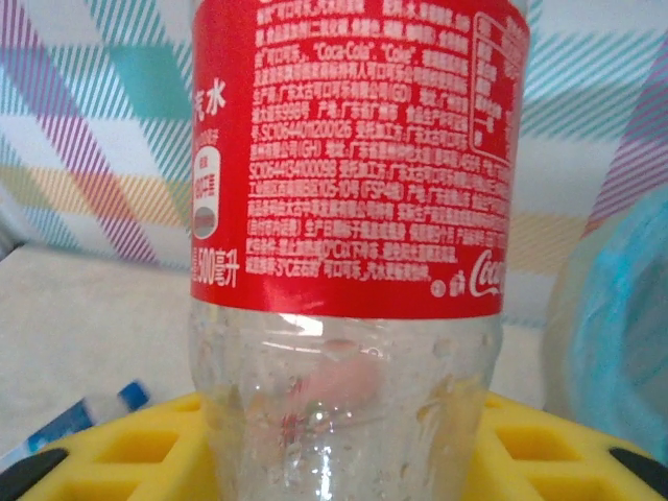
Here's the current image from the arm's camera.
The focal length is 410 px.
farther one between the point at column 168, row 277 and the point at column 496, row 427: the point at column 168, row 277
depth reading for the point at column 568, row 156: 0.383 meters
distance from camera to the point at column 118, row 408: 0.466 meters
